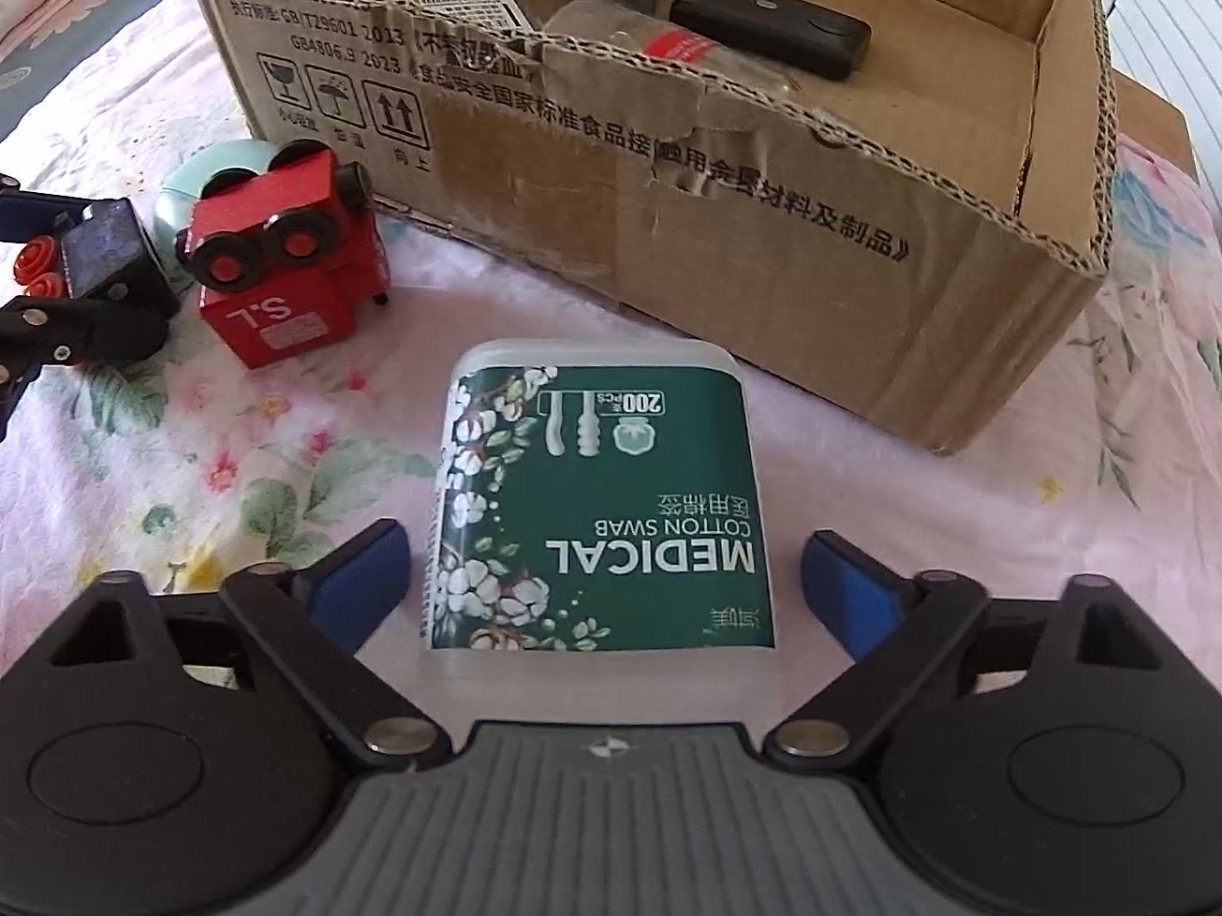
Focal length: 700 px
Question: So in this shot, is the green label right or left of the cardboard box at column 894, row 243?
Answer: Left

Question: Based on the image, is the green label less than 40mm across?
Answer: No

Question: is the cardboard box at column 894, row 243 down or up from the green label in the frame
Answer: Up

